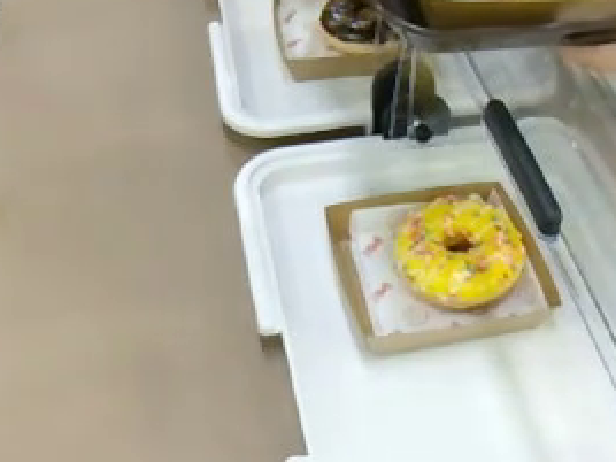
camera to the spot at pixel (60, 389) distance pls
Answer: 56.5 cm.
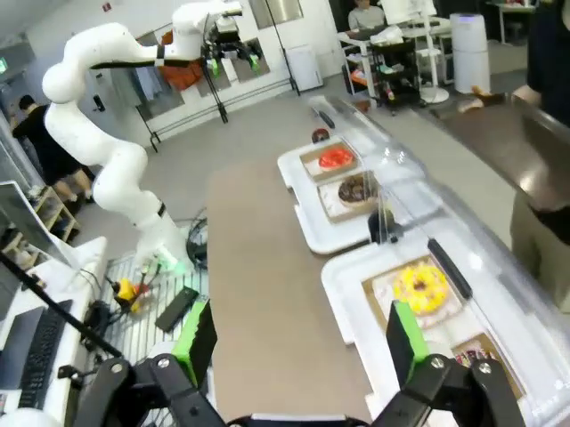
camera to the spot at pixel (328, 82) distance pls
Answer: 397.6 cm.
